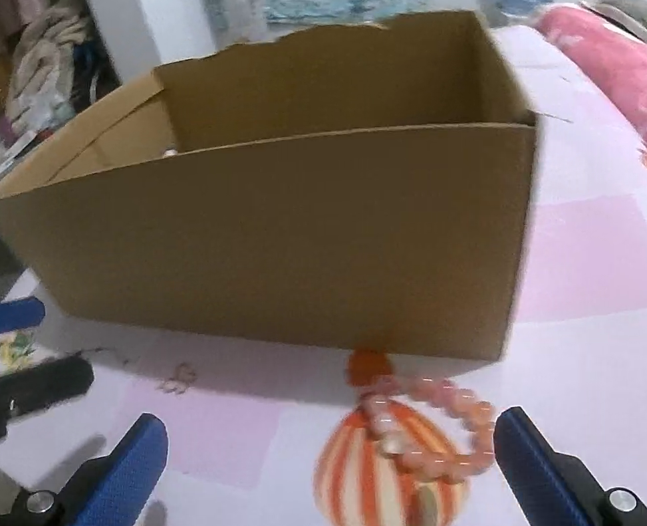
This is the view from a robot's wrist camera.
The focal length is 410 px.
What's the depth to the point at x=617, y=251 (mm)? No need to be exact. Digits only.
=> 184
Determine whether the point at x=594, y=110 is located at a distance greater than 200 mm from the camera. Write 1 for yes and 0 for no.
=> 1
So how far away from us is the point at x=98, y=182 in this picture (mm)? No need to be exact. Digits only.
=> 147
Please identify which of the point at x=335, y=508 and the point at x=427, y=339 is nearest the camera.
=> point at x=335, y=508
